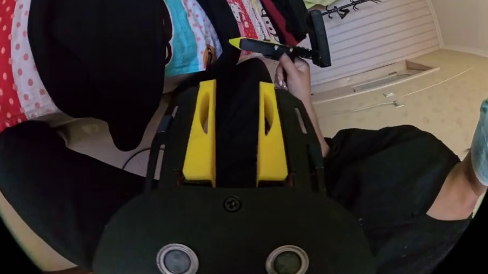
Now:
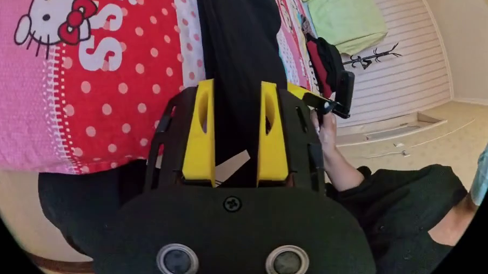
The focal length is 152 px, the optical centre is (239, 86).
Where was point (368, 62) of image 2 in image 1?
[346, 11]
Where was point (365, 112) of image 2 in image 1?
[349, 64]
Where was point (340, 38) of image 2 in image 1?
out of view
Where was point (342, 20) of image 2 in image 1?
out of view
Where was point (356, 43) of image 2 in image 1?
out of view
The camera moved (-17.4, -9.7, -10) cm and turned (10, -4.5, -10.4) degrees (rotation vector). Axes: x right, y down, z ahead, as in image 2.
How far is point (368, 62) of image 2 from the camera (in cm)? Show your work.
Same point in image 1: (346, 11)
Lens distortion: too large to triangulate
Estimated depth ~ 172.3 cm
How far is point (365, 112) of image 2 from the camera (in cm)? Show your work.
Same point in image 1: (349, 64)
Lens distortion: too large to triangulate
Estimated depth ~ 189.8 cm
